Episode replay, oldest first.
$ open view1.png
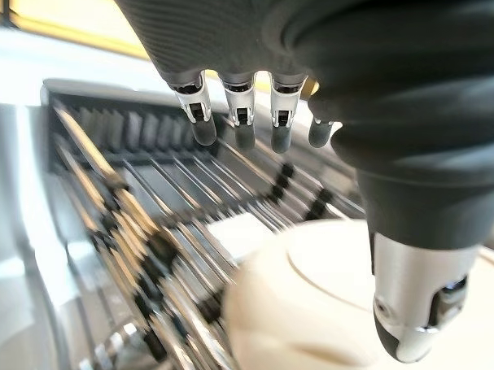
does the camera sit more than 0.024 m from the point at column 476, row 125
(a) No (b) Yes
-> b
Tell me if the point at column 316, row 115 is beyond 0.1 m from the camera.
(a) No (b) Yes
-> a
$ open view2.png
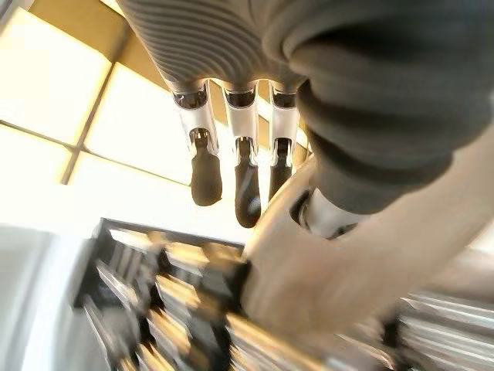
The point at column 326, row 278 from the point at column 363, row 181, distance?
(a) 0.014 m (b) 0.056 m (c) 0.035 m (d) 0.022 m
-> b
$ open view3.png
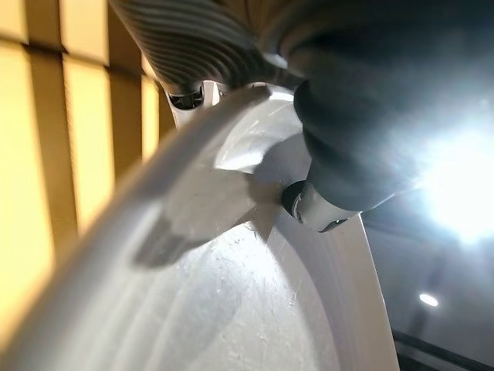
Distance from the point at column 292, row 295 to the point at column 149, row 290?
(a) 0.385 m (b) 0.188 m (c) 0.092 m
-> c
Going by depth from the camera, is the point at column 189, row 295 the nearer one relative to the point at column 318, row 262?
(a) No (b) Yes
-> b
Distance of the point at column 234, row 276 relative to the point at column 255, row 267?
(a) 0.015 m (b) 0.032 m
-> a
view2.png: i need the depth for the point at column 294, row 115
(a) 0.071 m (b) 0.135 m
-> b
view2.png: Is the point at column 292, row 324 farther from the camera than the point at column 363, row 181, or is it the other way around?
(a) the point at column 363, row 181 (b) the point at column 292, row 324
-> b
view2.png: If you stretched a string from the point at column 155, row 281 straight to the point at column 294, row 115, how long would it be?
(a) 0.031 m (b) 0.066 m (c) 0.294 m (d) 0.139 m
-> d
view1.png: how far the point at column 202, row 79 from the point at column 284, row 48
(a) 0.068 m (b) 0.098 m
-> a
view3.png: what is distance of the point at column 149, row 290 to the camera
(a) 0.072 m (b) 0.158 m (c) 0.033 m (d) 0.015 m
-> a
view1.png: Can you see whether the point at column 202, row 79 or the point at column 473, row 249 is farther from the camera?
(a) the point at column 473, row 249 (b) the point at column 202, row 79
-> b
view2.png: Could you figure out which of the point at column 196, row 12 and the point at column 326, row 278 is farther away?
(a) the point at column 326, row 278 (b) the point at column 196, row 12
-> a
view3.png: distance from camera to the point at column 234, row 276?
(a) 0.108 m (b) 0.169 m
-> a
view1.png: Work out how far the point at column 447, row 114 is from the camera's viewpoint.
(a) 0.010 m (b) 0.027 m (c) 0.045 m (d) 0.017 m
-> c
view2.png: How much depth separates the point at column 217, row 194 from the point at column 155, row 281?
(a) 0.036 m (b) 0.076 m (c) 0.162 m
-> a
